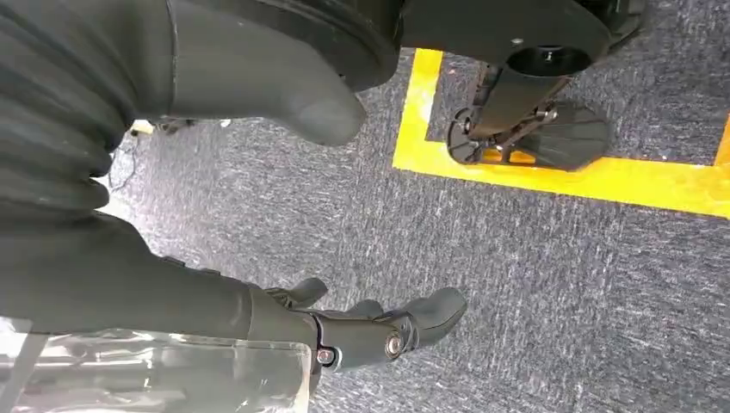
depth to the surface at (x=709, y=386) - 51.5 cm
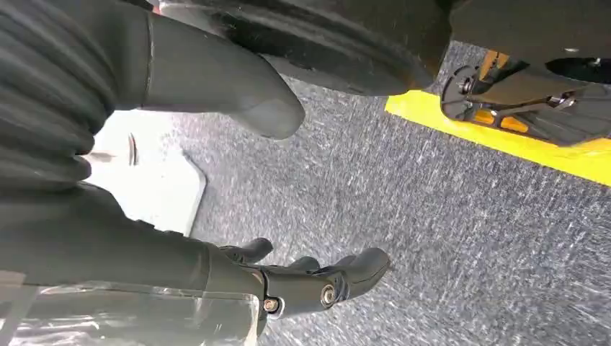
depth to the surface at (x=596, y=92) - 48.7 cm
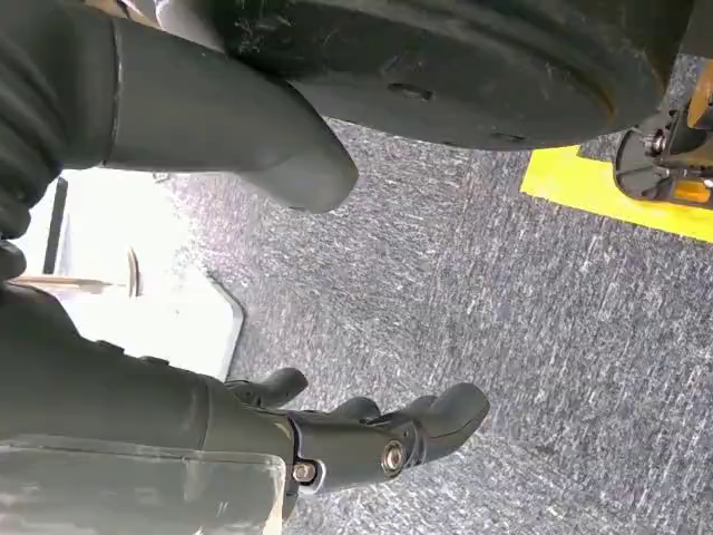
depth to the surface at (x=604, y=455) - 62.8 cm
